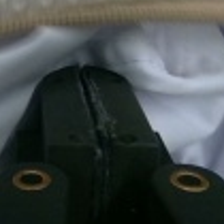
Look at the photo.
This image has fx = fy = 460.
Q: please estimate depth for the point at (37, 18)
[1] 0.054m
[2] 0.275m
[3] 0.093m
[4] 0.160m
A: [3]
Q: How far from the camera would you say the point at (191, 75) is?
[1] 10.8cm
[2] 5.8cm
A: [1]
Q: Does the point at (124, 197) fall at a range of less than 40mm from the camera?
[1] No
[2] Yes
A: [1]
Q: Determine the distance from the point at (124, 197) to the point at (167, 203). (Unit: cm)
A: 1.2cm
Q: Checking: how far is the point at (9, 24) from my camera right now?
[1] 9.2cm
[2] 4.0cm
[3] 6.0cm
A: [1]
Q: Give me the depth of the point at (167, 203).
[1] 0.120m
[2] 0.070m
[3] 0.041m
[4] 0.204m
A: [2]
